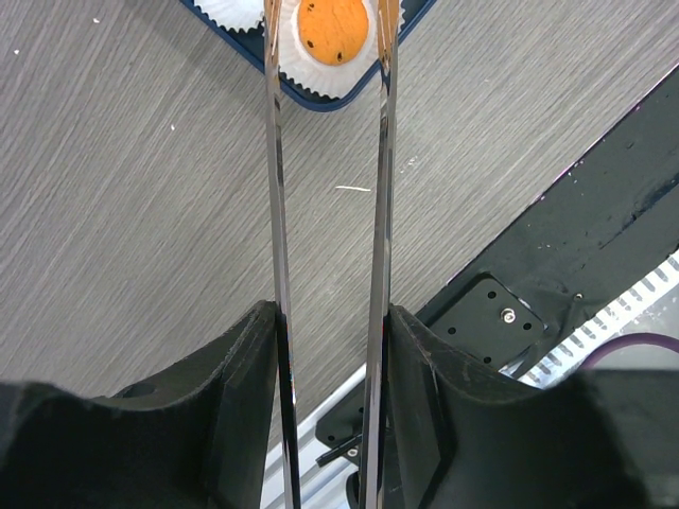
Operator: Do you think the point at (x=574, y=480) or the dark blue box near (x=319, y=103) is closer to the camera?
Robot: The point at (x=574, y=480)
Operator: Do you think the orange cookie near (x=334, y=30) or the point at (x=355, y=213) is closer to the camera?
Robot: The orange cookie near (x=334, y=30)
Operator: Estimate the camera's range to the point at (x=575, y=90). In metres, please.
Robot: 0.260 m
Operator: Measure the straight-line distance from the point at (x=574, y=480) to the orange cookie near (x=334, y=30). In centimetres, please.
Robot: 25.6 cm
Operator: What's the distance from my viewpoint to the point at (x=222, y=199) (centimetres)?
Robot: 28.8 cm
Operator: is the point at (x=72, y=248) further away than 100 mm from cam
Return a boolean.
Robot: True
